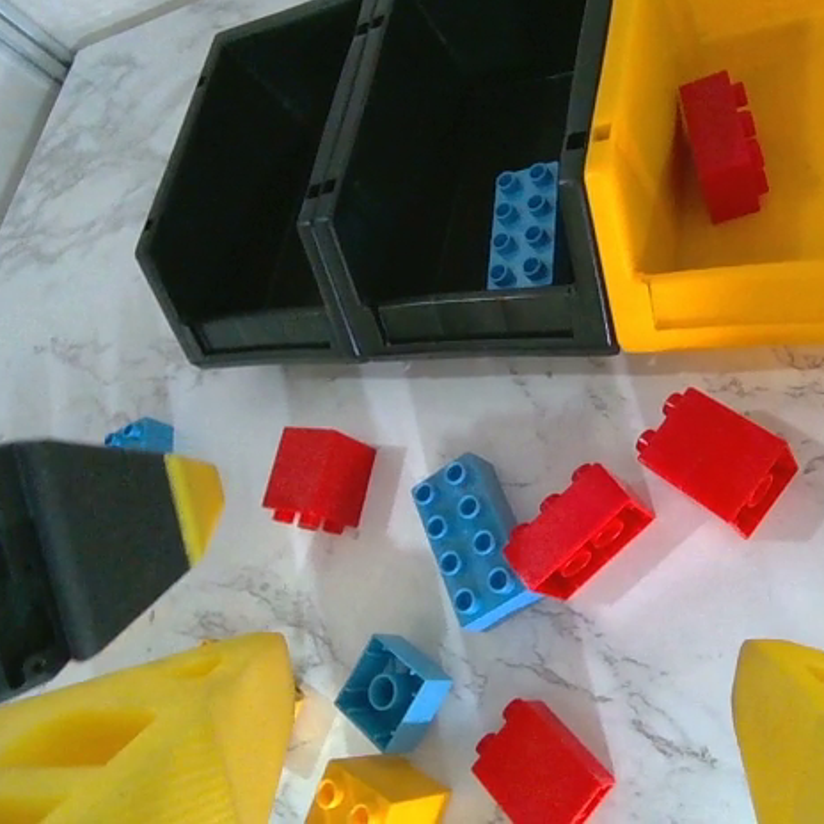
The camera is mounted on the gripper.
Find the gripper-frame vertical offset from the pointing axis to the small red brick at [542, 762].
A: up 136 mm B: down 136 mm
B
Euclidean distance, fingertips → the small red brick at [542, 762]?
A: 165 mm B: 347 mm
A
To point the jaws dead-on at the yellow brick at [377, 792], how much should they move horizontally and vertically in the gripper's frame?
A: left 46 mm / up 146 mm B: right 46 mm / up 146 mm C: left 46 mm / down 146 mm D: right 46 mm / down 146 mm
C
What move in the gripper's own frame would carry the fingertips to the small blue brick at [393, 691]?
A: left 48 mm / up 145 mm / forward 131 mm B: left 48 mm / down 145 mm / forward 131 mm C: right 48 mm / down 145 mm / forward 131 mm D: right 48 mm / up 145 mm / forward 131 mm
B
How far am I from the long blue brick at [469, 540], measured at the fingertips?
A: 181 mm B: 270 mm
A
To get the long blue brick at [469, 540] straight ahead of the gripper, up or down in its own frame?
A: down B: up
A
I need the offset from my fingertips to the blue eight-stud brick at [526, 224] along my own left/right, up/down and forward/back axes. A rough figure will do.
right 4 mm / up 14 mm / forward 246 mm
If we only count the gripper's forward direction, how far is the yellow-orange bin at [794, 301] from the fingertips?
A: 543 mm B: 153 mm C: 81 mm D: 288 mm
B
